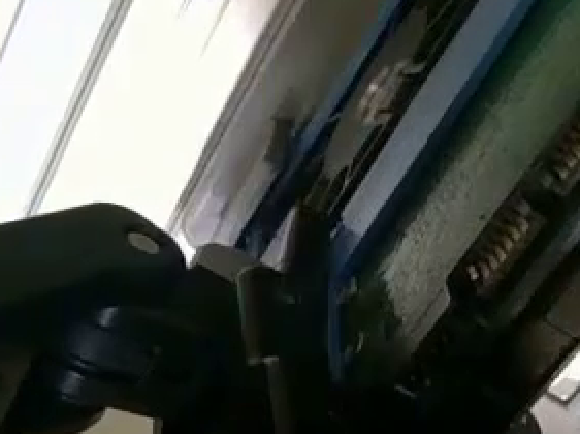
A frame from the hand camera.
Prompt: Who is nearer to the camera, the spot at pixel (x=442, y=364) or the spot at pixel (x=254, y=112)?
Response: the spot at pixel (x=442, y=364)

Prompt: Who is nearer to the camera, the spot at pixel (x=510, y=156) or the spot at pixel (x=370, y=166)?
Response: the spot at pixel (x=510, y=156)

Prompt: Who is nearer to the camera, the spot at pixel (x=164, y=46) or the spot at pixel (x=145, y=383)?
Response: the spot at pixel (x=145, y=383)

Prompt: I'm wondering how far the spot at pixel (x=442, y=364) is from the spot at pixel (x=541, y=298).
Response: 0.6 inches

